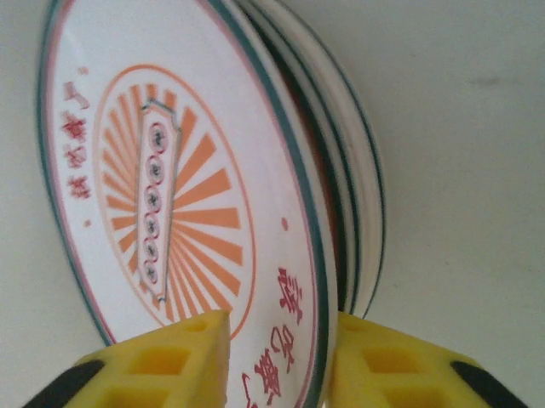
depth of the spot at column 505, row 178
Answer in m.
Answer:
0.09
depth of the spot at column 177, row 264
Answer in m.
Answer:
0.13
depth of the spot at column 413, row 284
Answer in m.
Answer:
0.12
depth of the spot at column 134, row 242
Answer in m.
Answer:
0.15
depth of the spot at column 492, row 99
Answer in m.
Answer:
0.09
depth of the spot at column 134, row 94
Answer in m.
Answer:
0.11
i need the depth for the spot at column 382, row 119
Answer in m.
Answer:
0.11
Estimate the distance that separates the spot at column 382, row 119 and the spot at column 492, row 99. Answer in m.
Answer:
0.03
